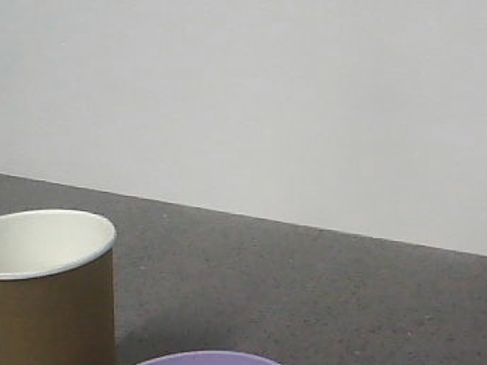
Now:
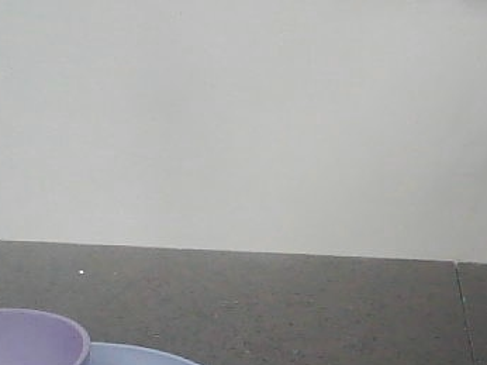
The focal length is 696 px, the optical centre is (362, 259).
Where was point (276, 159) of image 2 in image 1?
[476, 165]
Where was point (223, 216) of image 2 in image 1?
[418, 213]
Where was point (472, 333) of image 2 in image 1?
out of view
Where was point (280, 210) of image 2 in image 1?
[474, 213]
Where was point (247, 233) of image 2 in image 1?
[439, 231]
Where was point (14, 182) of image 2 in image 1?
[235, 163]
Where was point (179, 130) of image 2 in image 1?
[385, 129]
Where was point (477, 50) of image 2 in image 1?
out of view
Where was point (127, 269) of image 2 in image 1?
[329, 262]
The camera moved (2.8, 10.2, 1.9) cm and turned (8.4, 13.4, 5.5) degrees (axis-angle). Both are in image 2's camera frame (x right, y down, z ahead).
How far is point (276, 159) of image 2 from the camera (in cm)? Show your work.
Same point in image 1: (476, 165)
Lens distortion: small
With the camera's turn undone = (476, 165) rotated by (-8.4, -13.4, -5.5) degrees = (307, 266)
Shift in y = 266 - 159 = 107 px
Pixels from centre = 266 - 259 = 7 px
Depth = (focal length * move down - pixels from centre * move ahead) / shift = (696 * 10.2 - 7 * 1.9) / 107 = (7099.2 - 13.3) / 107 = 7085.9 / 107 = 66.2 cm
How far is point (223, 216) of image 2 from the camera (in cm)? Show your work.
Same point in image 1: (418, 213)
Lens distortion: small
With the camera's turn undone = (418, 213) rotated by (-8.4, -13.4, -5.5) degrees = (254, 318)
Shift in y = 318 - 216 = 102 px
Pixels from centre = 318 - 259 = 59 px
Depth = (focal length * move down - pixels from centre * move ahead) / shift = (696 * 10.2 - 59 * 1.9) / 102 = (7099.2 - 112.1) / 102 = 6987.1 / 102 = 68.5 cm
